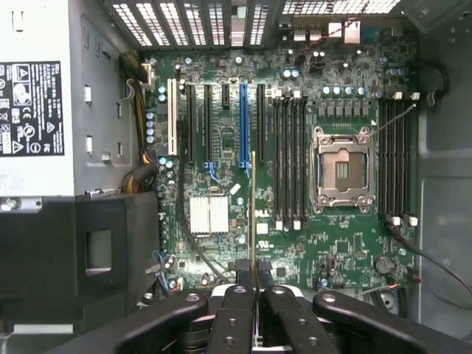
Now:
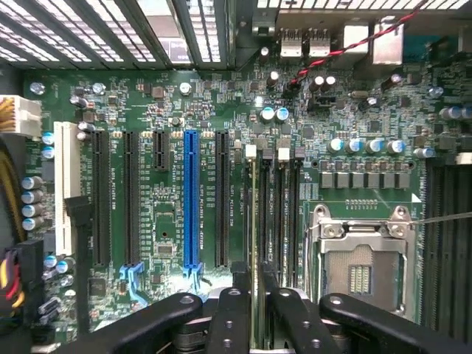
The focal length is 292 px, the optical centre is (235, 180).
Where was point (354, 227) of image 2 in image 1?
[337, 139]
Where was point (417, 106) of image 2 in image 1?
[373, 68]
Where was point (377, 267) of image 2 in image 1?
[352, 162]
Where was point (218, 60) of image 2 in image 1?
[259, 43]
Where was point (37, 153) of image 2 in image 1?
[152, 99]
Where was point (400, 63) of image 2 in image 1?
[359, 42]
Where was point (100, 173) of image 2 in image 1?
[192, 109]
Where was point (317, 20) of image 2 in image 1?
[313, 20]
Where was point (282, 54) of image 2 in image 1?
[295, 39]
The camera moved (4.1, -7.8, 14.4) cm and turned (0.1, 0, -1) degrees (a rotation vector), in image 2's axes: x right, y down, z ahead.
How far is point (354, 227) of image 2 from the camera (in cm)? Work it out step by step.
Same point in image 1: (337, 139)
Lens distortion: small
With the camera's turn undone = (337, 139) rotated by (-0.1, 0, 1) degrees = (338, 141)
Parallax in y = 141 - 227 = -86 px
Pixels from centre = 141 - 180 = -39 px
Depth = (focal length * move down - pixels from centre * move ahead) / parallax = (292 * (-7.8) - (-39) * 14.4) / (-86) = (-2277.6 - (-561.6)) / (-86) = -1716 / (-86) = 20.0 cm
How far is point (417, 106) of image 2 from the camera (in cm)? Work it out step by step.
Same point in image 1: (373, 68)
Lens distortion: small
With the camera's turn undone = (373, 68) rotated by (-0.1, 0, 1) degrees = (375, 71)
Parallax in x = 375 - 417 = -42 px
Pixels from centre = 375 - 235 = 140 px
Depth = (focal length * move right - pixels from centre * move ahead) / parallax = (292 * 4.1 - 140 * 14.4) / (-42) = (1197.2 - 2016) / (-42) = -818.8 / (-42) = 19.5 cm
